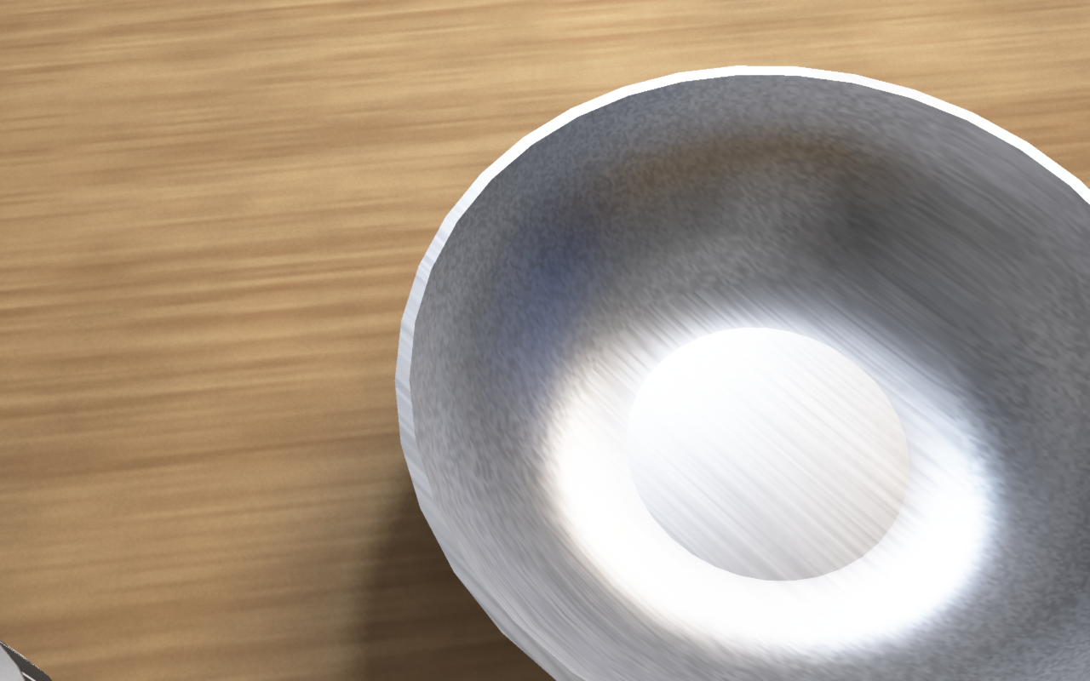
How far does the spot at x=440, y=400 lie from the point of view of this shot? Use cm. About 24.3 centimeters from the camera.
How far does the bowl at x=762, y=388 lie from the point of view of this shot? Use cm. About 27.7 centimeters from the camera.
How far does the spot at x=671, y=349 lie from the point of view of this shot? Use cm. About 28.3 centimeters from the camera.
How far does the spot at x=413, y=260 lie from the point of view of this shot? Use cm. About 30.4 centimeters from the camera.
